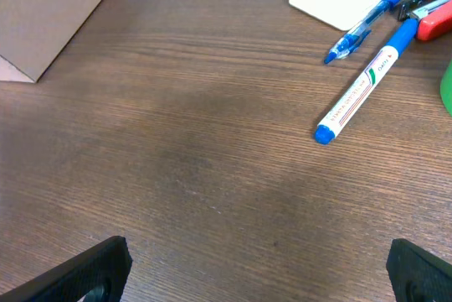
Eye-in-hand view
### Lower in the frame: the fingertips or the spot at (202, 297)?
The spot at (202, 297) is lower in the frame.

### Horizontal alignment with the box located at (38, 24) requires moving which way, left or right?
Left, I think.

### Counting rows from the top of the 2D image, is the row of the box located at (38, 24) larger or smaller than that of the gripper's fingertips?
The row number is smaller for the box located at (38, 24).

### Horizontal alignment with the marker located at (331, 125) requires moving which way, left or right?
Right, I think.

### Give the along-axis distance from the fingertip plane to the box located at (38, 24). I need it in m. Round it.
0.26 metres.

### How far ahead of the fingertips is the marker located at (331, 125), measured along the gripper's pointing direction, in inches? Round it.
Around 4 inches forward.

